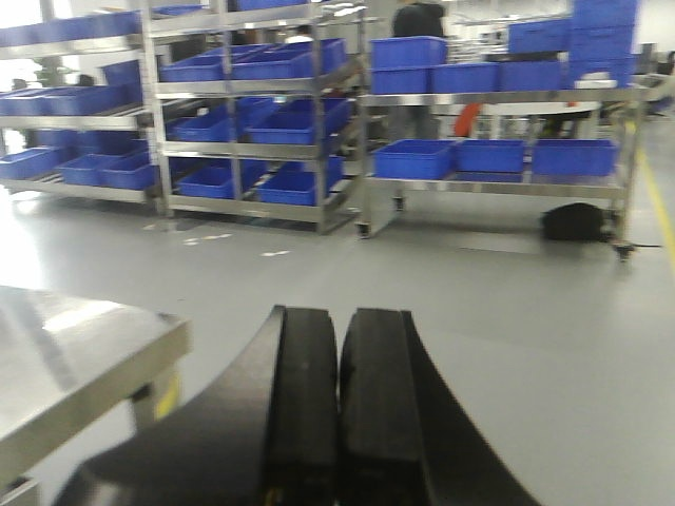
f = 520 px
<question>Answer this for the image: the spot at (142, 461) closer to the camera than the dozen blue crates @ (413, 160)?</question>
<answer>yes</answer>
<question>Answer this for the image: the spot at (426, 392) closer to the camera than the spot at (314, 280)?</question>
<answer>yes</answer>
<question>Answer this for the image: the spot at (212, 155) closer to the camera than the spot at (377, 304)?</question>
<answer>no</answer>
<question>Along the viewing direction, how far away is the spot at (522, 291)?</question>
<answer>7.4 feet</answer>
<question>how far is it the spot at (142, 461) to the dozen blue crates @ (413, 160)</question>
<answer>9.6 feet</answer>
